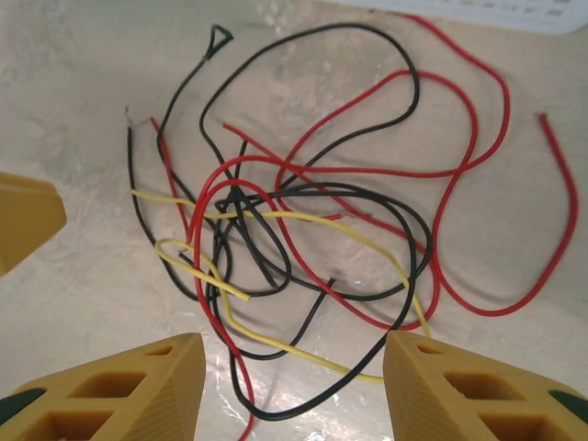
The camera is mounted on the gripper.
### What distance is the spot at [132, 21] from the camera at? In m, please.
~0.322 meters.

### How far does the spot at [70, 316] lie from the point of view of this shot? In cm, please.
~29.5 centimeters.

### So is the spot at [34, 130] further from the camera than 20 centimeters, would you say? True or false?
True.

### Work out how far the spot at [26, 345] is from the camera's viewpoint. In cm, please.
~30.6 centimeters.

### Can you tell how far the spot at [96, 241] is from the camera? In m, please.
~0.297 meters.

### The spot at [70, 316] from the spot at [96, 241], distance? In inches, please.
~2.6 inches.

